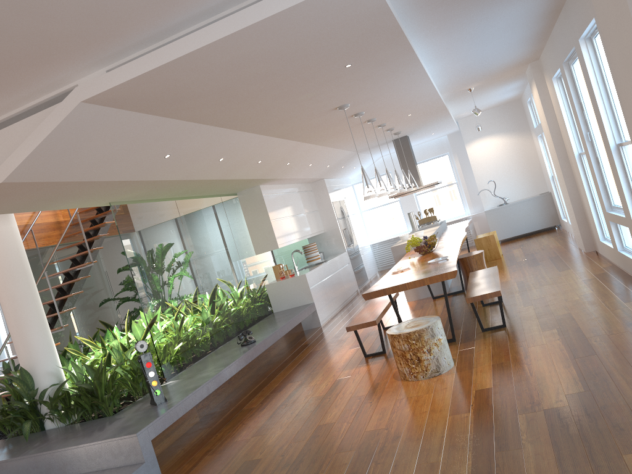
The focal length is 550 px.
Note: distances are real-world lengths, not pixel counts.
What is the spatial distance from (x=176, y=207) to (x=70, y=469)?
324 cm

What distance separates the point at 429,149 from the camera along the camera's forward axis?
12.3 m

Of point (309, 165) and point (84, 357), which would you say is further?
point (309, 165)

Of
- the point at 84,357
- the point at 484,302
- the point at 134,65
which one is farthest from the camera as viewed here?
the point at 484,302

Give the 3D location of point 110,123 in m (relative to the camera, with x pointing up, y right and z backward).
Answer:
(0.76, -1.37, -3.64)

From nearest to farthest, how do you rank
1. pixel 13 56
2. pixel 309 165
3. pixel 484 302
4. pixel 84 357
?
pixel 13 56 < pixel 84 357 < pixel 484 302 < pixel 309 165

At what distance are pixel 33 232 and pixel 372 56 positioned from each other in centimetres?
547

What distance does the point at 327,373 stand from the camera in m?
5.44

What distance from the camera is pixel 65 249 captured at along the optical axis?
301 inches

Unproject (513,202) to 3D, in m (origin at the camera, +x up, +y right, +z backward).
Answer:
(0.71, 4.04, -11.19)

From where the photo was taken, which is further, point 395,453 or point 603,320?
point 603,320

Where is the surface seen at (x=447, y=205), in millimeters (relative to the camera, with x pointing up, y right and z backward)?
(708, 2993, -12430)

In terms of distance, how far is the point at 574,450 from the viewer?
268cm

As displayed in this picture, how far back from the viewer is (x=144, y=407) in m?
4.70

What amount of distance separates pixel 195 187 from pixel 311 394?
9.10ft

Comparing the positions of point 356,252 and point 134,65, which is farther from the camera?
point 356,252

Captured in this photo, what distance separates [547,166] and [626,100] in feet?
23.6

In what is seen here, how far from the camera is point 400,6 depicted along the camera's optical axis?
12.4ft

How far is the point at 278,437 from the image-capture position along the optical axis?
161 inches

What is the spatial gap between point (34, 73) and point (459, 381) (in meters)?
3.48

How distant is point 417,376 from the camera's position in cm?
438

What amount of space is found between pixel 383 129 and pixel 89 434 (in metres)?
5.75

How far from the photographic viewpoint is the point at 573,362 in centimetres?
379
